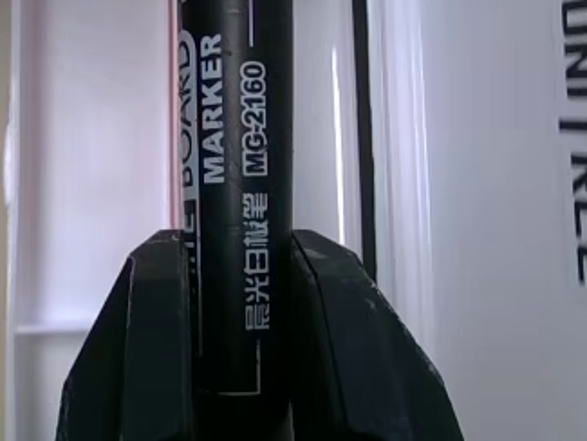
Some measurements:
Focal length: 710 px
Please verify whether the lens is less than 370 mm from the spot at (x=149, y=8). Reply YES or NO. YES
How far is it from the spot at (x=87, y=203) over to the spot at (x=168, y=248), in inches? 2.5 in
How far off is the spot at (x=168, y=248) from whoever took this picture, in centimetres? 10.9 cm
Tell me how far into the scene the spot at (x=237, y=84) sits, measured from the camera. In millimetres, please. 112 mm
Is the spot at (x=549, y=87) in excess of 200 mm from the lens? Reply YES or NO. NO
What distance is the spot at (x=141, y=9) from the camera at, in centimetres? 17.3 cm
